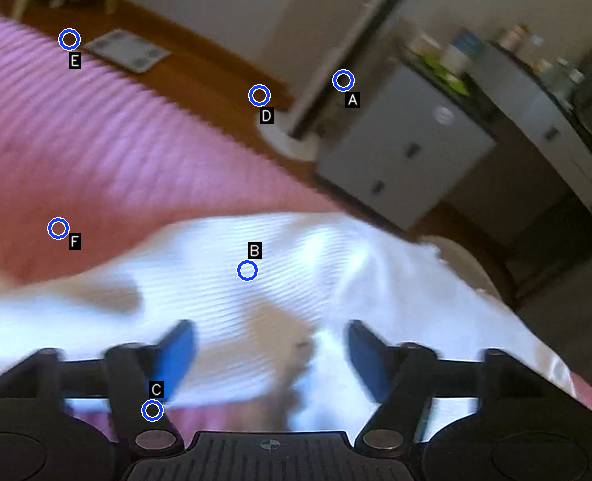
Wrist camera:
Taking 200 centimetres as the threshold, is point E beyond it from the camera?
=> no
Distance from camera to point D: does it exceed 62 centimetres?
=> yes
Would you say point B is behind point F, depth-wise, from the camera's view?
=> yes
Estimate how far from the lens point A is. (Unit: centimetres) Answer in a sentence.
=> Looking through the camera, point A is about 125.8 centimetres away.
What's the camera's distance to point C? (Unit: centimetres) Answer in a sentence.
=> Point C appears at a camera distance of 6.9 centimetres.
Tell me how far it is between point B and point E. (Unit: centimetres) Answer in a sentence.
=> Going straight from point B to point E covers 139.5 centimetres.
